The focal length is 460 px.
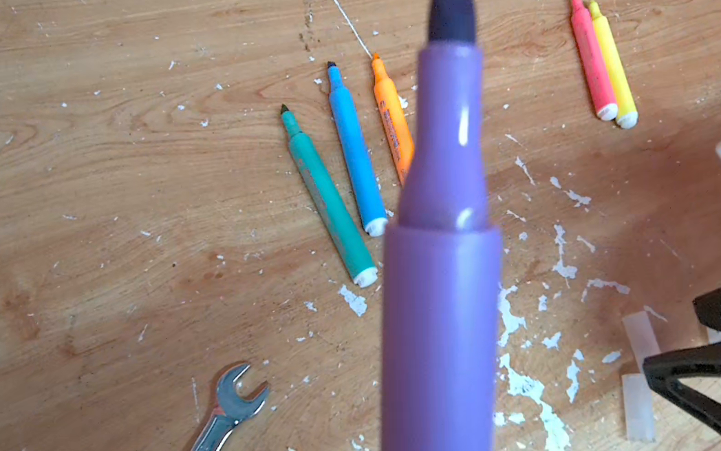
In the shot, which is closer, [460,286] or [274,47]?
[460,286]

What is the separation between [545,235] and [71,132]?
0.983 ft

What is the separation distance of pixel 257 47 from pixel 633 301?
30.5 centimetres

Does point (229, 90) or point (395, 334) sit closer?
point (395, 334)

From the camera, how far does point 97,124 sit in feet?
0.989

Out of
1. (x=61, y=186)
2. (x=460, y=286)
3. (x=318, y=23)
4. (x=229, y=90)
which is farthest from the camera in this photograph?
(x=318, y=23)

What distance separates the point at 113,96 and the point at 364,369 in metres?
0.220

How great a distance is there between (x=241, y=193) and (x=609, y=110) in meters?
0.275

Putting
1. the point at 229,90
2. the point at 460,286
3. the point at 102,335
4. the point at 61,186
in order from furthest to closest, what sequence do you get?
1. the point at 229,90
2. the point at 61,186
3. the point at 102,335
4. the point at 460,286

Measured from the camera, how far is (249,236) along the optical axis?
11.15 inches

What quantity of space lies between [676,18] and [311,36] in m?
0.342

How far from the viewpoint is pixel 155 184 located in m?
0.290

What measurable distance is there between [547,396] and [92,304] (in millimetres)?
255

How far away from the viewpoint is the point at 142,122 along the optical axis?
0.306m

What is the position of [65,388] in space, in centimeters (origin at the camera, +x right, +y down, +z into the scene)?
(-14.0, 7.4, 24.4)

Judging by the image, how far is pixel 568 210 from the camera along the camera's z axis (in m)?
0.312

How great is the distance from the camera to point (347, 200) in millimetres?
298

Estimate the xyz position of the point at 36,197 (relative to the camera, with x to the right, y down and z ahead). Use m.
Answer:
(-0.174, -0.014, 0.281)

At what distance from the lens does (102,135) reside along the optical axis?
0.299 meters

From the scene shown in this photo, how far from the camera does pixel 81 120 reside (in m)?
0.301

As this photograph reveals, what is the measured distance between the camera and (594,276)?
29.4 cm

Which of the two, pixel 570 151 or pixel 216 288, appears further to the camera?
pixel 570 151

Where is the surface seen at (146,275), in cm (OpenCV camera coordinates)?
(-11.3, 2.5, 26.9)
